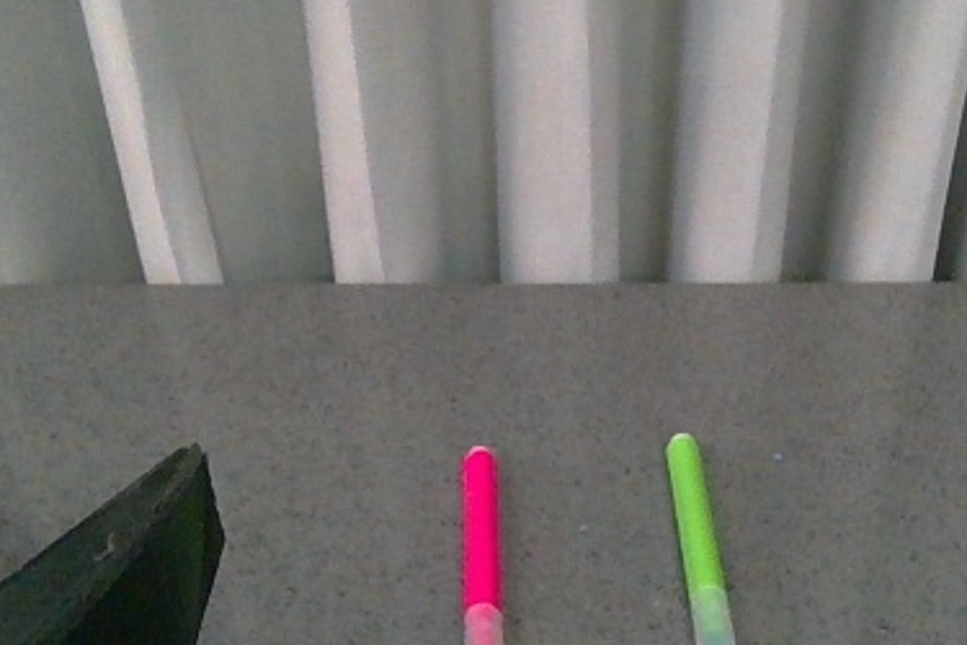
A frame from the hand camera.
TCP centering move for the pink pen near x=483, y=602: left by 3.2 centimetres and down by 26.0 centimetres
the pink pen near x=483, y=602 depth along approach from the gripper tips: 21.2 centimetres
